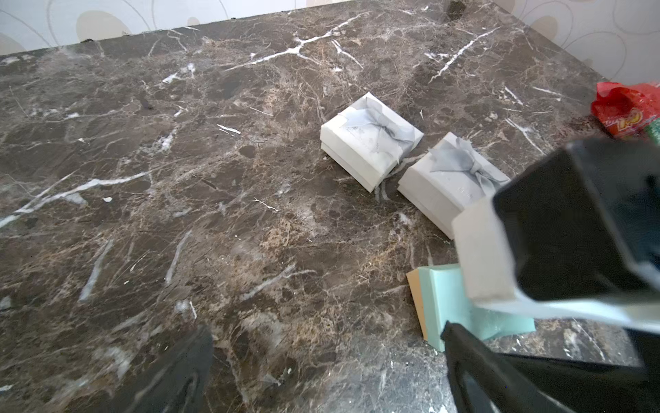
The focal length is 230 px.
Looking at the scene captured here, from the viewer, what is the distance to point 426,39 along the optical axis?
39.1 centimetres

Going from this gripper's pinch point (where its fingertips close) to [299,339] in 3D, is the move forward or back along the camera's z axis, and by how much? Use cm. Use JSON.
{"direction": "forward", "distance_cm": 7.3}

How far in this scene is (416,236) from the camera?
22.1cm

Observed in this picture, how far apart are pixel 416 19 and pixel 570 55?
30.5 cm

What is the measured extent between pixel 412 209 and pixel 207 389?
21.3cm

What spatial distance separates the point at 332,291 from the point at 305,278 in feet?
0.078

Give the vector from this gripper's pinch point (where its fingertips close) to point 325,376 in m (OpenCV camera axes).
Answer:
(-0.001, 0.061, 0.065)

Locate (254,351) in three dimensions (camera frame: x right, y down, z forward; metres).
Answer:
(-0.051, 0.096, 0.161)

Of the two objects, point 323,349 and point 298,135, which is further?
point 298,135

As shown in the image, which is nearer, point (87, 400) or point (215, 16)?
point (87, 400)

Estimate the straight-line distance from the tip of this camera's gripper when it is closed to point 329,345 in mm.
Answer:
87

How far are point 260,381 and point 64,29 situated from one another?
441mm

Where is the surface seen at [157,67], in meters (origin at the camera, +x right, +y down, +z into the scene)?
(-0.200, -0.152, 0.273)

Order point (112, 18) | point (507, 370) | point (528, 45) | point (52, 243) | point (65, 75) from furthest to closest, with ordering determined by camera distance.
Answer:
1. point (528, 45)
2. point (112, 18)
3. point (65, 75)
4. point (52, 243)
5. point (507, 370)

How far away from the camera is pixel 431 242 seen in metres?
0.220

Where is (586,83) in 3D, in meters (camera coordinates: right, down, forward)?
(0.447, -0.195, 0.398)

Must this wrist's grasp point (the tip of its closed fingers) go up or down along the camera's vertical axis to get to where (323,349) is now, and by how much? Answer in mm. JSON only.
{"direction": "down", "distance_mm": 47}

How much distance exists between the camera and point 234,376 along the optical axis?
154 millimetres

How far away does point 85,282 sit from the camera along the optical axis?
0.166 meters

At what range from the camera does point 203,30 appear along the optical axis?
31.8 centimetres

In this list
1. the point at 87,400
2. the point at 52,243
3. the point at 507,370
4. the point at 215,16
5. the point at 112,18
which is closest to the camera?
the point at 507,370

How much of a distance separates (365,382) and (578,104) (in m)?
0.499

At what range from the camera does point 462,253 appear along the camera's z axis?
0.263 ft

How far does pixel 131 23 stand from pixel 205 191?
0.289m

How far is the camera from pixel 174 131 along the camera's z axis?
9.24 inches

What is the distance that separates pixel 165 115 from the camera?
0.244 meters

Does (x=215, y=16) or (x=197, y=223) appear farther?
(x=215, y=16)
